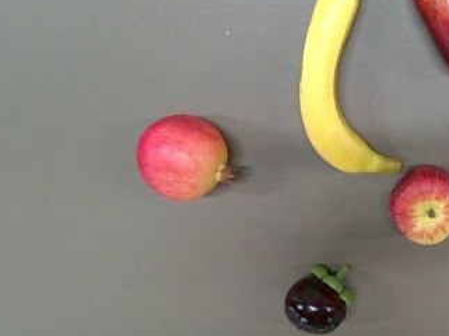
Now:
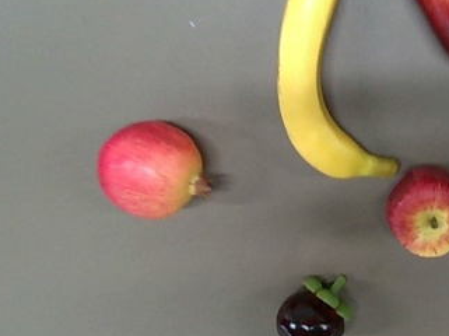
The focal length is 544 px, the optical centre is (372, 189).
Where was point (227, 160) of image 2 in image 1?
[249, 153]
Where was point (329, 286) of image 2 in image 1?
[334, 273]
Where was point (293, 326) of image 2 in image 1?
[300, 307]
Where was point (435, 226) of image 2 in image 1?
[432, 215]
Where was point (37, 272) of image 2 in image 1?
[67, 251]
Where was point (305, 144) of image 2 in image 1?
[320, 141]
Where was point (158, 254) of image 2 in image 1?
[180, 238]
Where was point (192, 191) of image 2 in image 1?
[218, 177]
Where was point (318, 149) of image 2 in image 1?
[331, 145]
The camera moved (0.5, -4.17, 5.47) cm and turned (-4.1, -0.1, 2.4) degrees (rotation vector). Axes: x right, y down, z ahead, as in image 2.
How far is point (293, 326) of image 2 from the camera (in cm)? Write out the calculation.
Match in image 1: (300, 307)
Lens distortion: small
Corrected for the turn = (300, 307) rotated by (4.1, 0.1, -2.4) degrees = (306, 270)
Parallax in y = 270 − 326 = -56 px
Pixels from centre = 270 − 189 = 81 px
Depth = (focal length × move down − pixels from centre × move ahead) ÷ parallax = (544 × (-4.17) − 81 × 5.47) ÷ (-56) = (-2268.48 − 443.07) ÷ (-56) = -2711.55 ÷ (-56) = 48.4 cm
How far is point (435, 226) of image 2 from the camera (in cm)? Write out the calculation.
Match in image 1: (432, 215)
Lens distortion: small
Corrected for the turn = (432, 215) rotated by (4.1, 0.1, -2.4) degrees = (433, 174)
Parallax in y = 174 − 226 = -52 px
Pixels from centre = 174 − 189 = -15 px
Depth = (focal length × move down − pixels from centre × move ahead) ÷ parallax = (544 × (-4.17) − (-15) × 5.47) ÷ (-52) = (-2268.48 − (-82.05)) ÷ (-52) = -2186.43 ÷ (-52) = 42.0 cm
